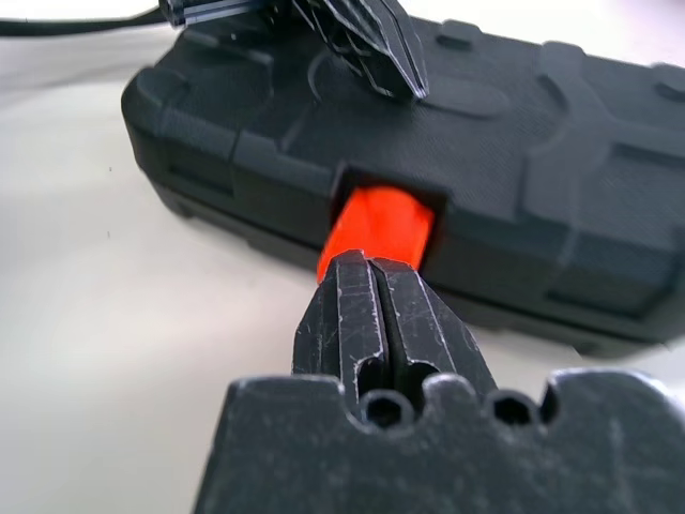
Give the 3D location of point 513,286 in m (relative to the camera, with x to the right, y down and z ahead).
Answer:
(0.058, 0.011, 0.139)

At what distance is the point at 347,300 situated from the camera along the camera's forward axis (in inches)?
2.85

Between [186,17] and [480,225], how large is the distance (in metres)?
0.135

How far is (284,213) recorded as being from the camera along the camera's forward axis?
0.152m

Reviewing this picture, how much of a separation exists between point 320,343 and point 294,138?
0.096 meters

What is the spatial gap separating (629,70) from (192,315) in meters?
0.214

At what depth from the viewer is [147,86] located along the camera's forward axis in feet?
0.517

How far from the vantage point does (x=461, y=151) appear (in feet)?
0.474

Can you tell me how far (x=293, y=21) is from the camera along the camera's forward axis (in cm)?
18.4

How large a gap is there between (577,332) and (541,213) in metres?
0.047

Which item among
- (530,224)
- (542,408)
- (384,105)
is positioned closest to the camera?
(542,408)

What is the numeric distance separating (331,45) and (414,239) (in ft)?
0.307

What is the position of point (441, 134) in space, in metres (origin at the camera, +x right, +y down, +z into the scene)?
(0.037, -0.041, 0.150)

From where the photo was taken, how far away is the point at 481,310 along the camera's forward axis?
15.2 cm

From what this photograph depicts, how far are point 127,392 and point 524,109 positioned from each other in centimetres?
18.5

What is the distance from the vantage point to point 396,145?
0.475 feet

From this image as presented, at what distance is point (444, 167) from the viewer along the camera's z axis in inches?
5.46

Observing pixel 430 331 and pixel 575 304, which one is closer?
pixel 430 331

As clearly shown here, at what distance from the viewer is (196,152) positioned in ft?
0.492

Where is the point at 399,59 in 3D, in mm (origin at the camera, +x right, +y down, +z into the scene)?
(23, -70, 154)

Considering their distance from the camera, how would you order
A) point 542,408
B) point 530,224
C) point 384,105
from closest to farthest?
point 542,408 → point 530,224 → point 384,105

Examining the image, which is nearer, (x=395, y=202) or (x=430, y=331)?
(x=430, y=331)
